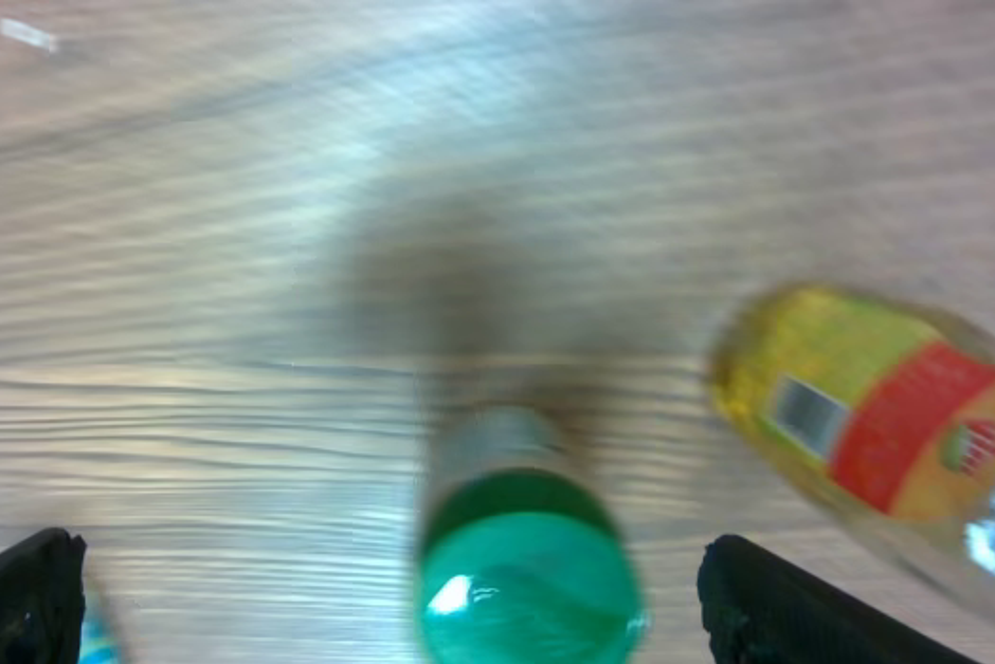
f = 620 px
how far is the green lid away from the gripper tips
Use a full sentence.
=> The distance separating the green lid from the fingertips is 7.9 centimetres.
